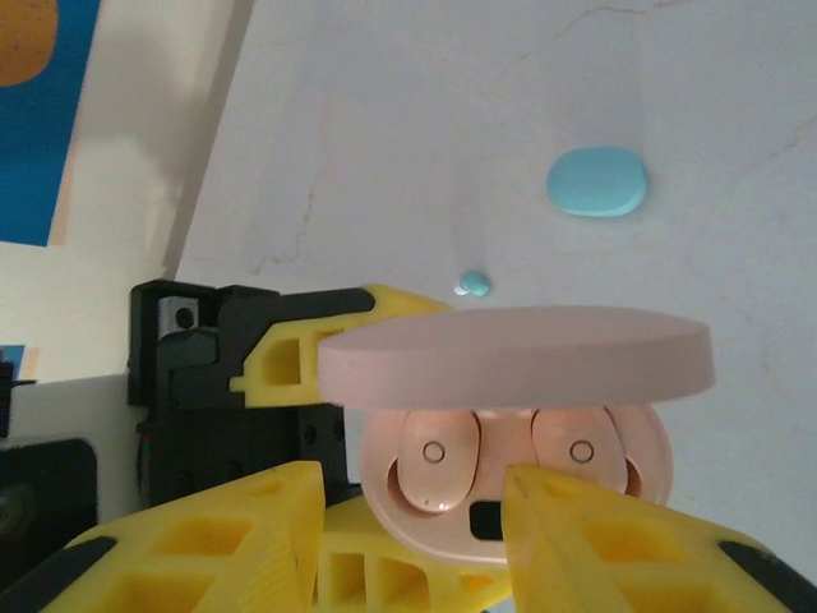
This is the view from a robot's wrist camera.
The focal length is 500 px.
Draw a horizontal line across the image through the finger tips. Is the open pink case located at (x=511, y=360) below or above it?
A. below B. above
B. above

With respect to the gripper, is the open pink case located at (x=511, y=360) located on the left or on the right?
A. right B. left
A. right

